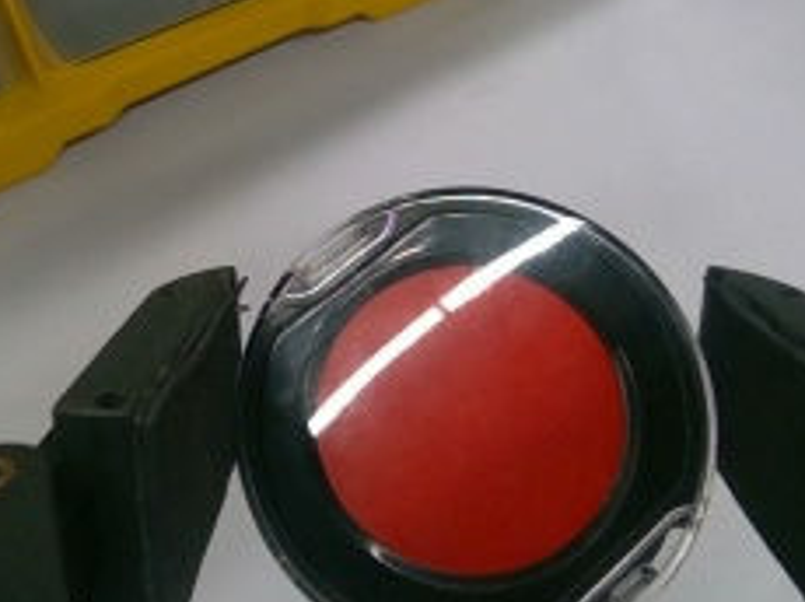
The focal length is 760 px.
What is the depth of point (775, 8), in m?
0.340
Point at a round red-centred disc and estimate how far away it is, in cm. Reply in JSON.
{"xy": [467, 421], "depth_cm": 8.4}
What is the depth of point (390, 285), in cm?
8.9
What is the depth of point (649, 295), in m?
0.088
